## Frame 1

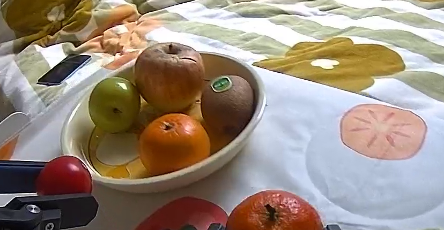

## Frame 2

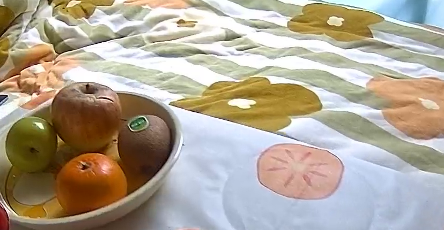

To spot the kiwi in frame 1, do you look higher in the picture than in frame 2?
yes
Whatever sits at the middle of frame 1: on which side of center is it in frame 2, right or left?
left
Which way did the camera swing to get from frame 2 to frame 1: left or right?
left
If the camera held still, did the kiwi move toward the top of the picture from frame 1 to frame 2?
no
